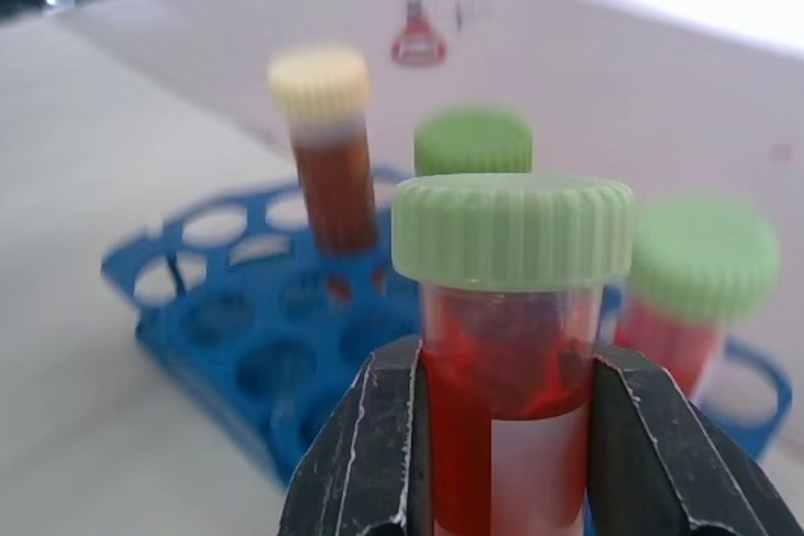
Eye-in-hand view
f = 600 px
**Question:** Towing the pale yellow cap @ (319, 85) and the green cap @ (508, 233) away from the lens together, is the pale yellow cap @ (319, 85) the trailing one?
**Answer:** no

**Question:** Would moving the pale yellow cap @ (319, 85) rightward in the camera view bring it horizontally closer to the green cap @ (508, 233)?
**Answer:** yes

**Question:** Is the pale yellow cap @ (319, 85) the wrong answer to 'which is more to the left in this image, the pale yellow cap @ (319, 85) or the green cap @ (508, 233)?'
**Answer:** no

